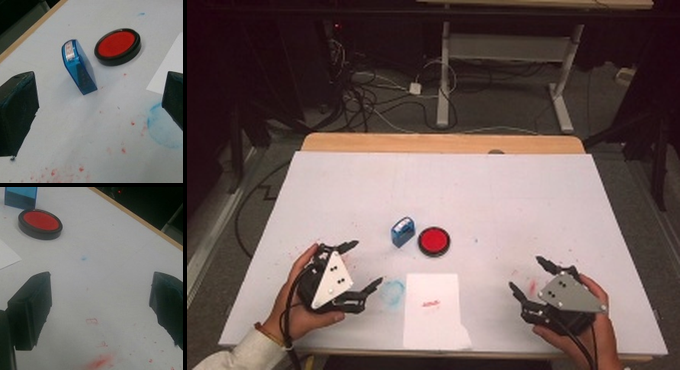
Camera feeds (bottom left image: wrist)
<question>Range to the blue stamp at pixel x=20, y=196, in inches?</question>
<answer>11</answer>
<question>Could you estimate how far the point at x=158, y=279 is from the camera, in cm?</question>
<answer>9</answer>
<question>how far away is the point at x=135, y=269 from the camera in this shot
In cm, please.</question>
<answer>29</answer>
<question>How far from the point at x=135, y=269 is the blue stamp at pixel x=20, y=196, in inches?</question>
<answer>9</answer>
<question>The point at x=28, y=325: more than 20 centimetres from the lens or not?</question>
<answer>No.</answer>
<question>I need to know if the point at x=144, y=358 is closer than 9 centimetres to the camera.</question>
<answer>No.</answer>
